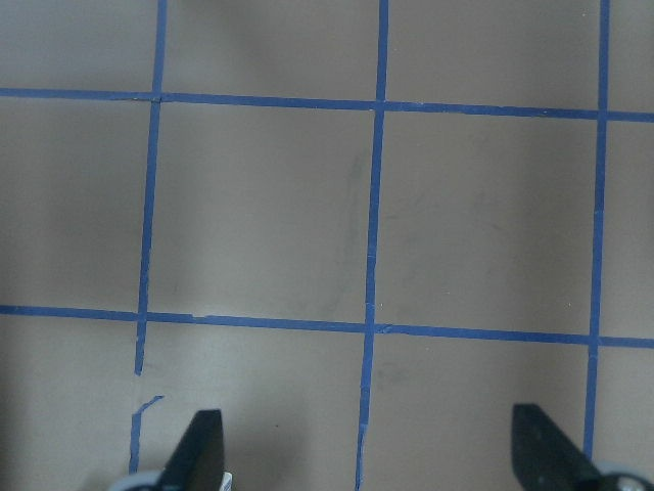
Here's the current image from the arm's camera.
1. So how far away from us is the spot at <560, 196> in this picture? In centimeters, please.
50.7
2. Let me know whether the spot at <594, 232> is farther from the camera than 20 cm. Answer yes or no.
yes
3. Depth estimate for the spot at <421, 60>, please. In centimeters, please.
51.2
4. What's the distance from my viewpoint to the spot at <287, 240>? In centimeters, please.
51.4
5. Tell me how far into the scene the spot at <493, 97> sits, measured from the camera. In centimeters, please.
51.0
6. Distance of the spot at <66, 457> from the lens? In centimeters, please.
51.8
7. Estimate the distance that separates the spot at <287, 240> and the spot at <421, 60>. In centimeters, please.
24.2
